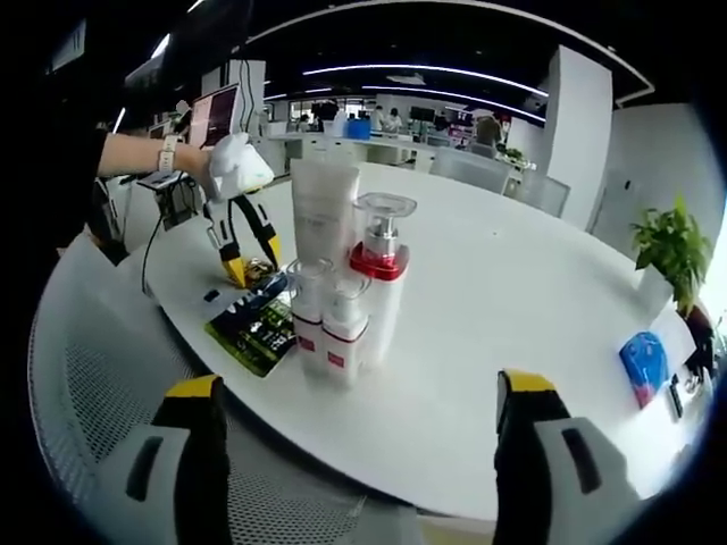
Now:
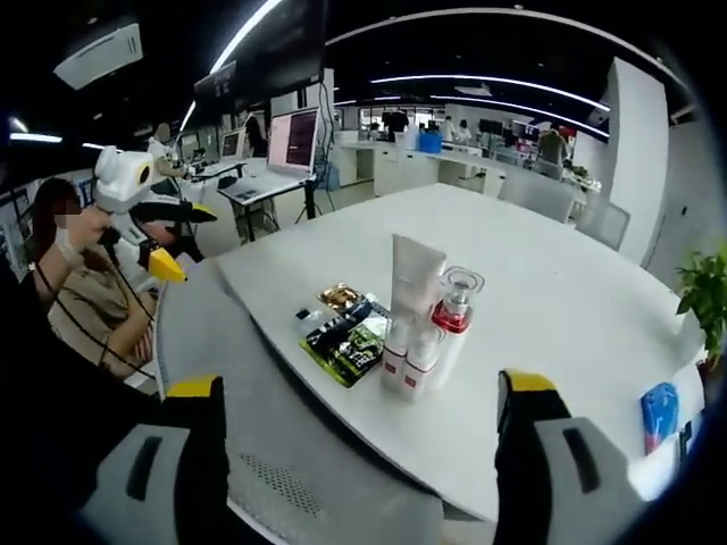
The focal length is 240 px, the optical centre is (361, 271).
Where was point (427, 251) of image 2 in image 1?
[333, 170]
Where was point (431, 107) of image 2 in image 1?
[362, 98]
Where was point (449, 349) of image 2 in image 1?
[383, 307]
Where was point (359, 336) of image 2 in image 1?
[273, 313]
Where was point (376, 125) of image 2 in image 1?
[306, 117]
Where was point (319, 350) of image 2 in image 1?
[228, 334]
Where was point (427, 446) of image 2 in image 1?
[378, 444]
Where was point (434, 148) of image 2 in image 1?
[363, 135]
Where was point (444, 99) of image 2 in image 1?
[376, 89]
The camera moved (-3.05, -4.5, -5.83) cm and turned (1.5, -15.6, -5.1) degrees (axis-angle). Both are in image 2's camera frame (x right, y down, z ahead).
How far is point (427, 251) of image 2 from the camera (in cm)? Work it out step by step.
Same point in image 1: (333, 170)
Lens distortion: too large to triangulate
Depth by eye ~ 20.5 cm
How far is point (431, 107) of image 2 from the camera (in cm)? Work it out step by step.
Same point in image 1: (362, 98)
Lens distortion: too large to triangulate
Depth by eye ~ 457.8 cm
